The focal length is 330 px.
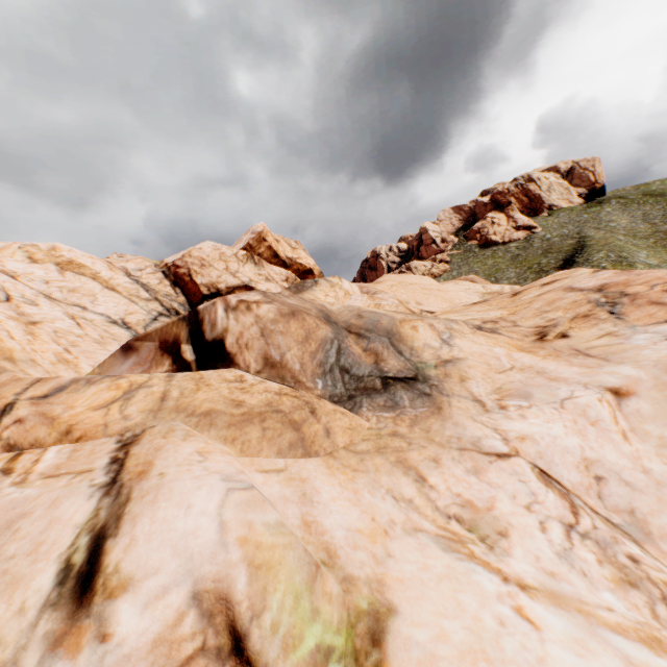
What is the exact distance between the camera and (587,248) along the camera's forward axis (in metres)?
54.6

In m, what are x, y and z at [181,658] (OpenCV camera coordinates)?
(-1.44, 3.09, 3.18)

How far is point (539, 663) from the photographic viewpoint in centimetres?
355

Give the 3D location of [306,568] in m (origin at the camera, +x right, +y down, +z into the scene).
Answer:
(-0.34, 2.97, 4.21)

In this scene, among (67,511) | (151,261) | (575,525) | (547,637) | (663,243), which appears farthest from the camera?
(663,243)

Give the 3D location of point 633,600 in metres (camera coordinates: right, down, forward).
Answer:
(4.04, 3.60, 4.49)

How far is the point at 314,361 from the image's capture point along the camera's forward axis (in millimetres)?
9898

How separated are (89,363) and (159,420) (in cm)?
603

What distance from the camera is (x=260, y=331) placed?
31.0 feet

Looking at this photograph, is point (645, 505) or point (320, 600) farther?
point (645, 505)

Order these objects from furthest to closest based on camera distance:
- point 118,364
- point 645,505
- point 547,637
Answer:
1. point 118,364
2. point 645,505
3. point 547,637

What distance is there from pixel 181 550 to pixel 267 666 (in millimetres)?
1470

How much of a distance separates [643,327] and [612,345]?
1.42 meters

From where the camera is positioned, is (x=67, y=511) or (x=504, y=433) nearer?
(x=67, y=511)

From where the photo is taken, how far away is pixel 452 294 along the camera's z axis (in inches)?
1130

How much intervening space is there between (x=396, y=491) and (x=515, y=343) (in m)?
8.35

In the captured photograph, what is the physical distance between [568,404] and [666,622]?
15.2ft

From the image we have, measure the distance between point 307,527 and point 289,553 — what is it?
114 centimetres

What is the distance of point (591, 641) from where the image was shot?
3930mm

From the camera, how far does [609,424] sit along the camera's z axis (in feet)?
25.0

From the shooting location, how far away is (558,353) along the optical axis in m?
10.8

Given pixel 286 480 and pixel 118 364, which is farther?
pixel 118 364

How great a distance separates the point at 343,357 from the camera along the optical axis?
1012cm
